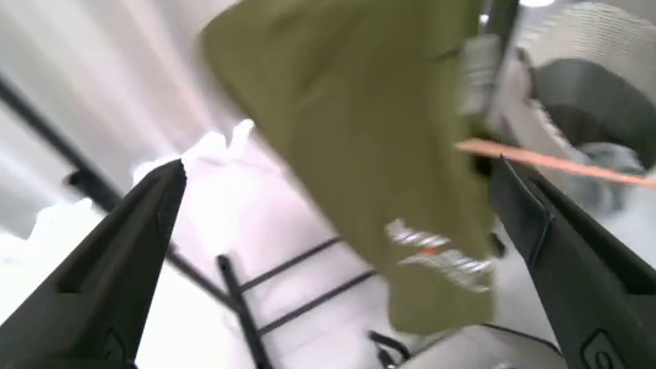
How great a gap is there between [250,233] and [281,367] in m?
0.41

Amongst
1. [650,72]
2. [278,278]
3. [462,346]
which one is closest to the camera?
[462,346]

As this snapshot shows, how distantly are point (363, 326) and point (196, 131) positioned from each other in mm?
889

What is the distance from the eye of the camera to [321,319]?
1102mm

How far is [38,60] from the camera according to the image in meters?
1.00

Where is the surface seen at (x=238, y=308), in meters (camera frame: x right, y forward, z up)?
(-0.236, 1.039, -0.327)

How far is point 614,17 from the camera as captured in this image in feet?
3.19

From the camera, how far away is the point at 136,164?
141.0 centimetres

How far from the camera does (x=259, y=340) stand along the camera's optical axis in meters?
1.07

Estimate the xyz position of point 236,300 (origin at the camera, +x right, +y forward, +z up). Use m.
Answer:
(-0.264, 1.129, -0.334)

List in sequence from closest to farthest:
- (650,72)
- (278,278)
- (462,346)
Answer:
(462,346), (650,72), (278,278)

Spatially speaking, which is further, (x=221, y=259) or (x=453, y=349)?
(x=221, y=259)

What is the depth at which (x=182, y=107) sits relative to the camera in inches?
52.19

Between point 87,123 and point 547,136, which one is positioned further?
point 87,123

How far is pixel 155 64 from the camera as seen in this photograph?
3.819 feet

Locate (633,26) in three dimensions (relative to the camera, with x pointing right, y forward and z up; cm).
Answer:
(69.9, 94.4, 36.4)

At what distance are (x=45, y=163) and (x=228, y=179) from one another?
0.59 meters

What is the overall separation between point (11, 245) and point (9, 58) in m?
0.72

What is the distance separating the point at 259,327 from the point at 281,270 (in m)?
0.17

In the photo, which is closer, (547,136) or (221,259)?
(547,136)

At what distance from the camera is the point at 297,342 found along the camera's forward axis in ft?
3.53

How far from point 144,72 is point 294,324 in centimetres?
86.5

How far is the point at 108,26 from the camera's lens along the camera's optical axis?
3.337 ft
